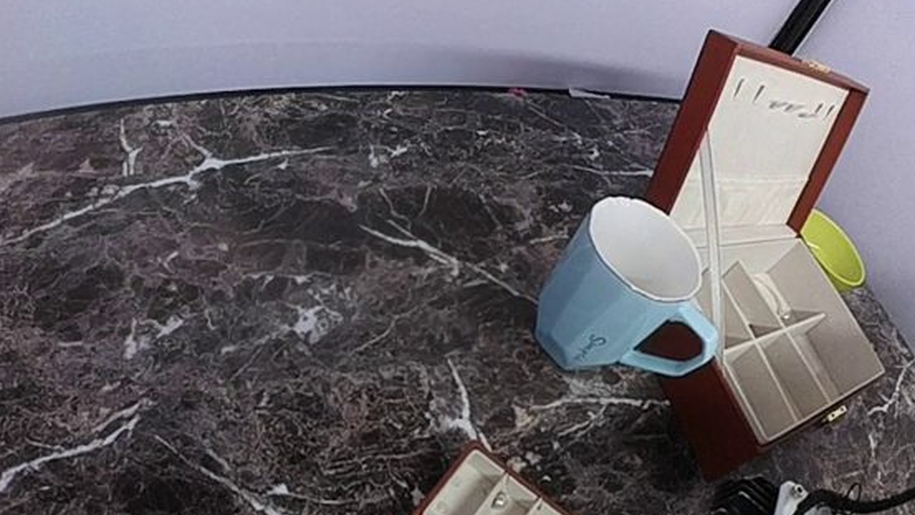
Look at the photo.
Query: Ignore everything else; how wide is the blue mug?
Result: 3.7 in
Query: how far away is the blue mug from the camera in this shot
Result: 13.7 in
